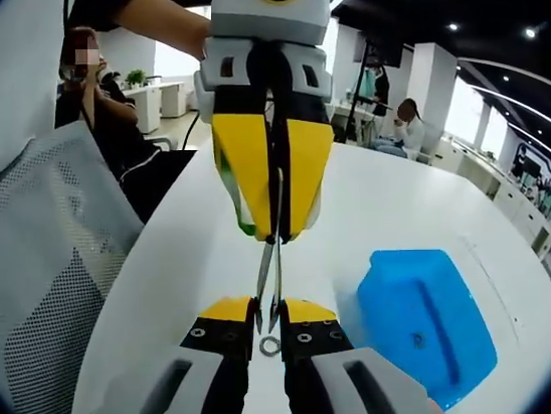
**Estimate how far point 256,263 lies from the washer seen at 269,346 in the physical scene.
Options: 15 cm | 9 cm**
9 cm

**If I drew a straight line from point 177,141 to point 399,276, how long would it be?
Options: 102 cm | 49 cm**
102 cm

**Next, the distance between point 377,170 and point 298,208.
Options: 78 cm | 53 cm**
53 cm

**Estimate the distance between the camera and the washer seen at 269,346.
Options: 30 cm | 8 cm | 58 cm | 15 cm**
15 cm

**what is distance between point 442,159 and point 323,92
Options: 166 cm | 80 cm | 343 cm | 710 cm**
343 cm

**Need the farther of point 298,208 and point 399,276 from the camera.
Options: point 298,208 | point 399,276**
point 399,276

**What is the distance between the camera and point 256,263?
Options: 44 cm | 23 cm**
23 cm

